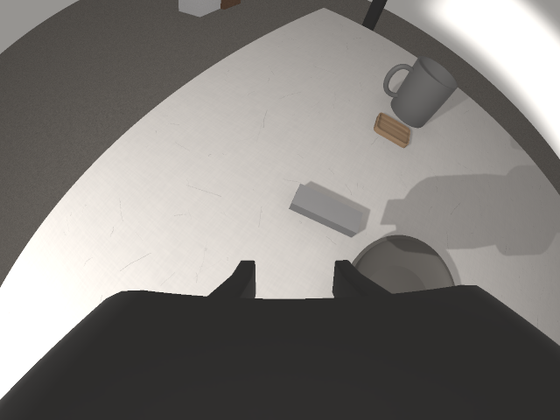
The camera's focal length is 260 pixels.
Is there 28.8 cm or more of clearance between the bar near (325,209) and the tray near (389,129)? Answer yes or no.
No.
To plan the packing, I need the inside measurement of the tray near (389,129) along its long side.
Roughly 6.1 cm.
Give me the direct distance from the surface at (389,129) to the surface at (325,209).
Roughly 21.9 cm.
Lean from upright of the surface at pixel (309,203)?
Roughly 90 deg.
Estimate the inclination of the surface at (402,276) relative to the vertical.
Roughly 90 deg.
